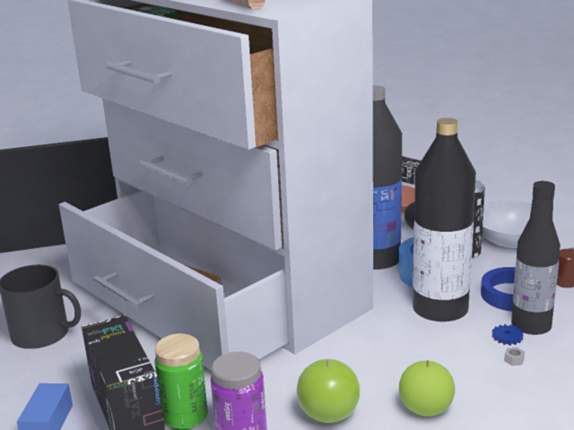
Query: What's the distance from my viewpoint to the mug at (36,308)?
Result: Estimated at 126.2 cm.
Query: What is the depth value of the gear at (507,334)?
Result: It's 125.0 cm away.
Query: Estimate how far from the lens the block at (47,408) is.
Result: Estimated at 109.7 cm.
